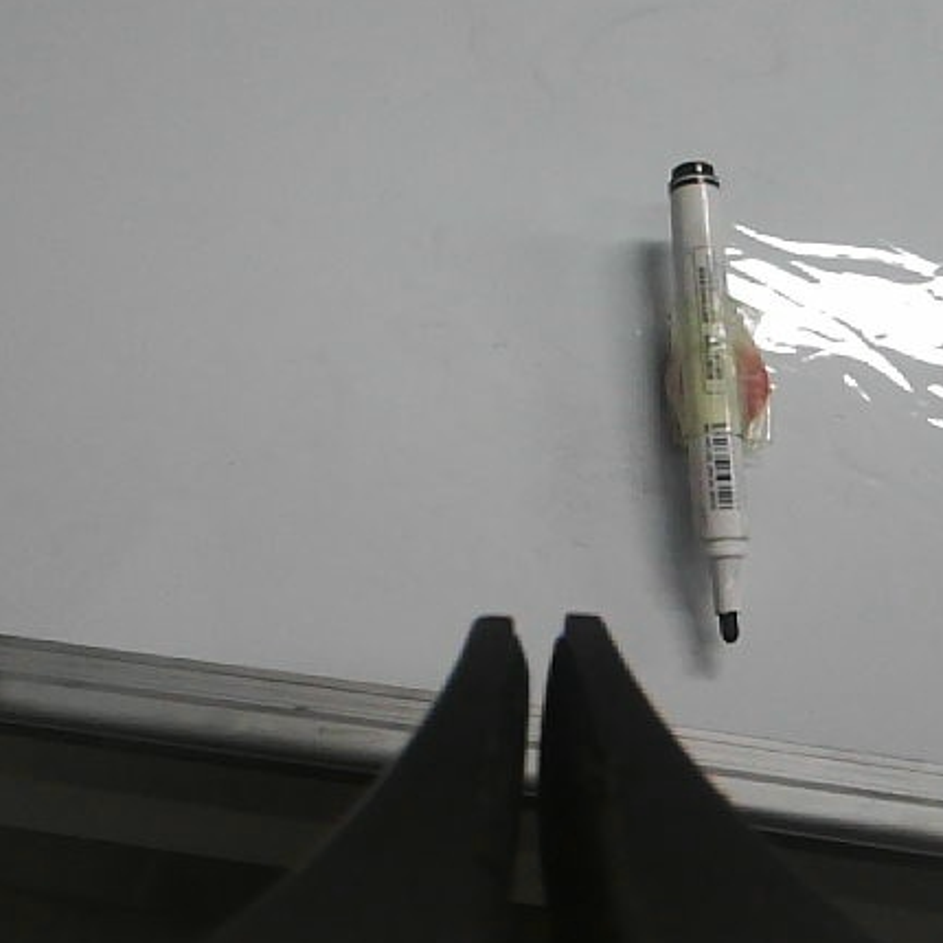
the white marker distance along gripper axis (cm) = 17.8
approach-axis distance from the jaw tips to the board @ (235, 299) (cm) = 22.0
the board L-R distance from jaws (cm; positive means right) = -9.0
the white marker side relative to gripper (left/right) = right
